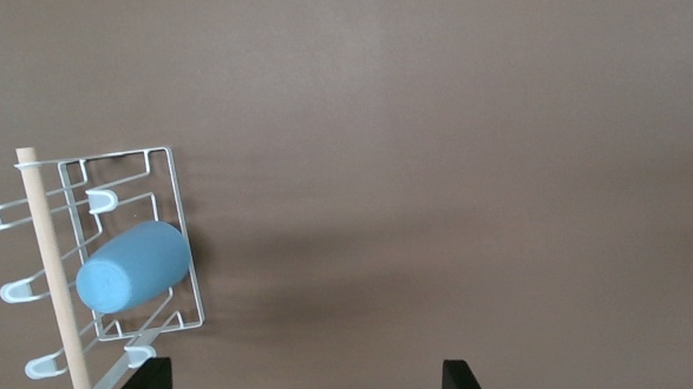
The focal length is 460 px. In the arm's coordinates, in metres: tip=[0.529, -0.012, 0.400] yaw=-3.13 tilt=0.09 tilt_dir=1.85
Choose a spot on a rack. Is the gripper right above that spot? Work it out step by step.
Rack: at (178, 217)
Going straight down, the gripper lands at: (322, 189)
Error right in the image ≈ -0.175 m
Error up in the image ≈ -0.028 m
Image right, in the arm's axes = (cos(yaw), sin(yaw)) = (cos(-3.13), sin(-3.13)) = (-1.000, -0.012)
Image up, in the arm's axes = (-sin(yaw), cos(yaw)) = (0.012, -1.000)
Move = error right × image right + error up × image up = -0.175 × (-1.000, -0.012) + (-0.028) × (0.012, -1.000) = (0.175, 0.030) m
New position = tip + move = (0.529, -0.012) + (0.175, 0.030) = (0.704, 0.018) m
Length of the move = √(0.175² + 0.030²) = 0.178 m
Lined up (within 0.02 m)? 0.178 ≥ 0.02, so no
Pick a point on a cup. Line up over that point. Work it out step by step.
Cup: at (132, 270)
Going straight down, the gripper lands at: (322, 189)
Error right in the image ≈ -0.175 m
Error up in the image ≈ -0.047 m
Image right, in the arm's axes = (cos(yaw), sin(yaw)) = (cos(-3.13), sin(-3.13)) = (-1.000, -0.012)
Image up, in the arm's axes = (-sin(yaw), cos(yaw)) = (0.012, -1.000)
Move = error right × image right + error up × image up = -0.175 × (-1.000, -0.012) + (-0.047) × (0.012, -1.000) = (0.174, 0.049) m
New position = tip + move = (0.529, -0.012) + (0.174, 0.049) = (0.703, 0.037) m
Length of the move = √(0.174² + 0.049²) = 0.181 m
Lined up already (within 0.02 m)? 0.181 ≥ 0.02, so no
